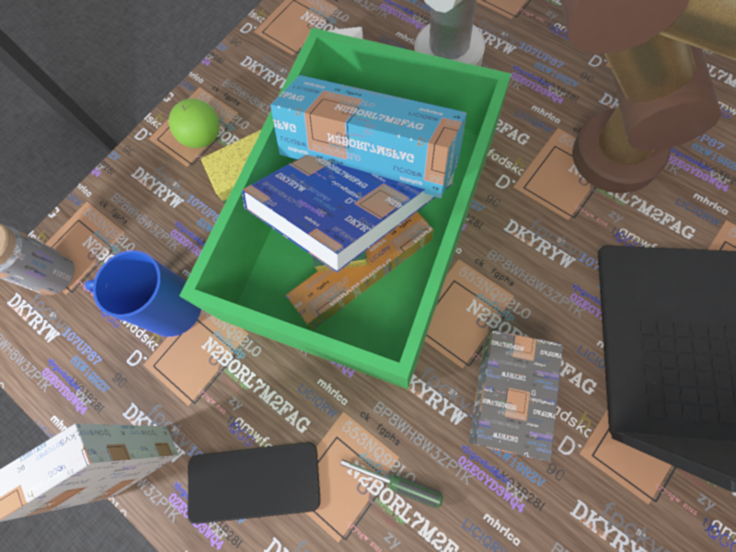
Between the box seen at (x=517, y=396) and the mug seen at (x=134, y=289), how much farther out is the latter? About 10.7 centimetres
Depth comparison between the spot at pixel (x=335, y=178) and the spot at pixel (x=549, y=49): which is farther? The spot at pixel (x=549, y=49)
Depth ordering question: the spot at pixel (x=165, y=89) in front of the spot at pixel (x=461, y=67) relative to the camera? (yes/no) No
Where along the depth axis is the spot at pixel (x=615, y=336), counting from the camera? About 57.7 centimetres
